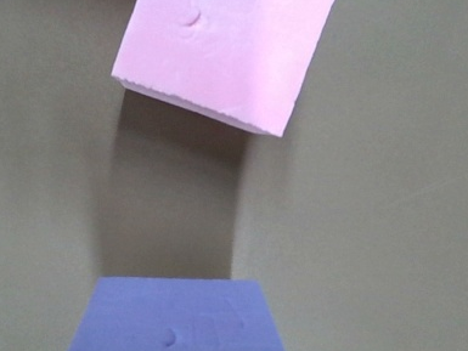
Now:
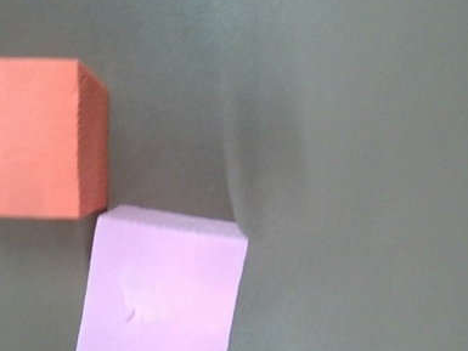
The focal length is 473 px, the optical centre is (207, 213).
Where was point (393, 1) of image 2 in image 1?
out of view
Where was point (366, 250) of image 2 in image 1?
[437, 64]
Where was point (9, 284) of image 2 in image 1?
[21, 21]
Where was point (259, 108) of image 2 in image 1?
out of view
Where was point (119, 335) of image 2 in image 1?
[175, 43]
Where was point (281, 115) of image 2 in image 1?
out of view
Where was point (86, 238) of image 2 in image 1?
out of view
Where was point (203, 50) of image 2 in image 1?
out of view
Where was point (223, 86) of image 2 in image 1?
out of view
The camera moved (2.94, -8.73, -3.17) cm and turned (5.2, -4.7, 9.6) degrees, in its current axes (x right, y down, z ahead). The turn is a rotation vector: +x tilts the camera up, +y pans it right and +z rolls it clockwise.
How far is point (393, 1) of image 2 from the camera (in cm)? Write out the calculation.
In image 1: out of view, so can't triangulate
Depth by eye: about 23.4 cm
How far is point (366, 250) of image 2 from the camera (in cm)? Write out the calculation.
In image 1: (437, 64)
Lens distortion: small
Corrected for the turn = (437, 64) rotated by (-5.2, 4.7, -9.6) degrees = (454, 65)
Disparity in y = 65 - 250 = -185 px
Pixels from centre = 65 - 213 = -148 px
Depth = (focal length * move down - pixels from centre * move ahead) / disparity = (473 * (-8.73) - (-148) * (-3.17)) / (-185) = (-4129.29 - 469.16) / (-185) = -4598.45 / (-185) = 24.9 cm
